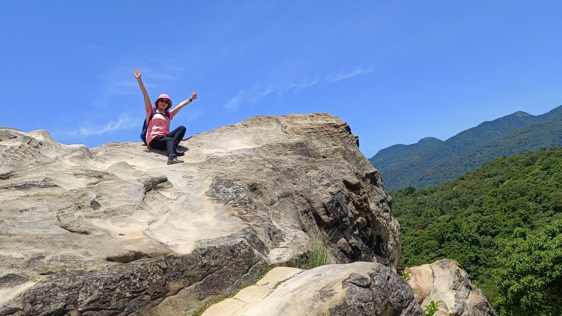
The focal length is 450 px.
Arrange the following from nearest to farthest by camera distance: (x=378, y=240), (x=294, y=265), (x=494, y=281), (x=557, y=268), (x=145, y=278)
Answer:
1. (x=145, y=278)
2. (x=294, y=265)
3. (x=378, y=240)
4. (x=557, y=268)
5. (x=494, y=281)

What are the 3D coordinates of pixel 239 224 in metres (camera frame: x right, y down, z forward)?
(-0.55, 0.87, 5.85)

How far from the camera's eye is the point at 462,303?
9.05 metres

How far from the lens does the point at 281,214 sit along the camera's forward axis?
7223 millimetres

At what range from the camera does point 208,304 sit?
4.65 metres

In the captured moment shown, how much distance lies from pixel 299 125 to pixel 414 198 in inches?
2077

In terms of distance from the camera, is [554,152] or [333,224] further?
[554,152]

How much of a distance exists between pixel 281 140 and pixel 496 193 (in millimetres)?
39389

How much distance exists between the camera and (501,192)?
4166 cm

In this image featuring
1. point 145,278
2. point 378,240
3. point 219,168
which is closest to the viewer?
point 145,278

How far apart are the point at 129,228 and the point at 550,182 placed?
41.6 meters

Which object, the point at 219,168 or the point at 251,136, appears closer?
the point at 219,168

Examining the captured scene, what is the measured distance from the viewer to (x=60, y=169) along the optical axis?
258 inches

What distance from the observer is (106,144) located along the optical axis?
9359 mm

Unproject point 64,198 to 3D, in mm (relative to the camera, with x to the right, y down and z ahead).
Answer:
(-2702, 503, 5590)

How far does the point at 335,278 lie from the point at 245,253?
1463 mm

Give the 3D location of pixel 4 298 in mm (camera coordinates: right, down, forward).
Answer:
(-2269, 1156, 3678)

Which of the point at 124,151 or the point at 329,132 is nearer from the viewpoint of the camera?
the point at 124,151

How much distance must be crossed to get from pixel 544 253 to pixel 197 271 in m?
14.8

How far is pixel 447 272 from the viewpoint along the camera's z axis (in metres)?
9.91

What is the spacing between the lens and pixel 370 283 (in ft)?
13.3

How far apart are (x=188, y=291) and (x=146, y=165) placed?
390 centimetres

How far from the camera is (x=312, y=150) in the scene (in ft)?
31.4
